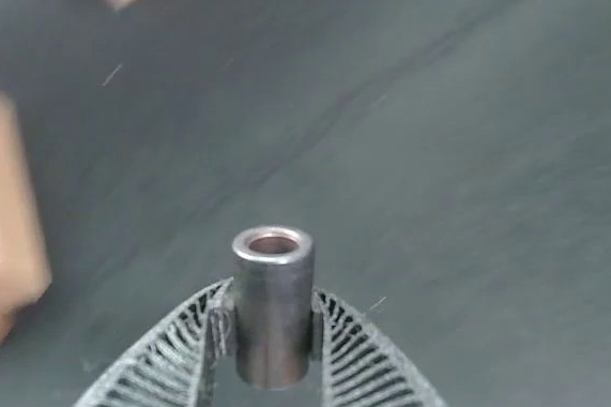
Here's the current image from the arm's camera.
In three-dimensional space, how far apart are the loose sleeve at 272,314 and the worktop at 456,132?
The real-world distance between the loose sleeve at 272,314 and the worktop at 456,132 is approximately 215 mm.
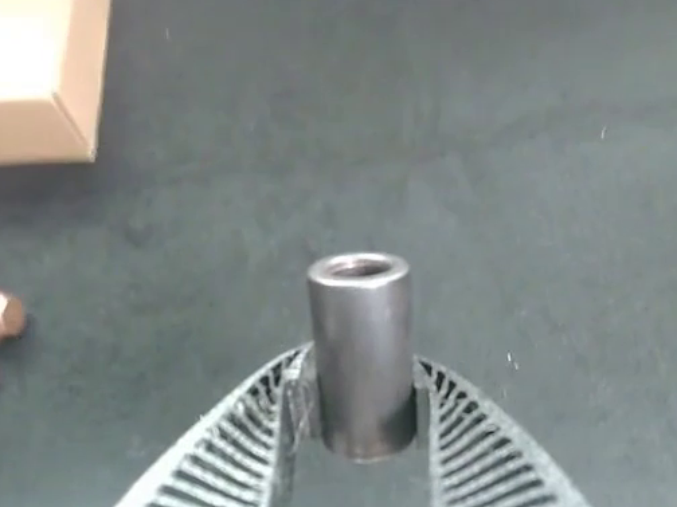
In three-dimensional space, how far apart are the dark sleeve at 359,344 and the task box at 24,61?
The real-world distance between the dark sleeve at 359,344 and the task box at 24,61 is approximately 270 mm.
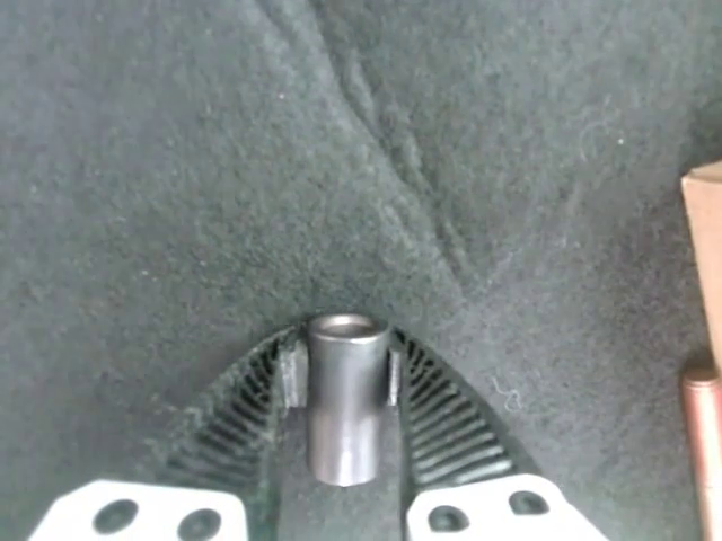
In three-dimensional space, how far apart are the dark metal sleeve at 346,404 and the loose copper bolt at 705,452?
The real-world distance between the dark metal sleeve at 346,404 and the loose copper bolt at 705,452 is approximately 121 mm.
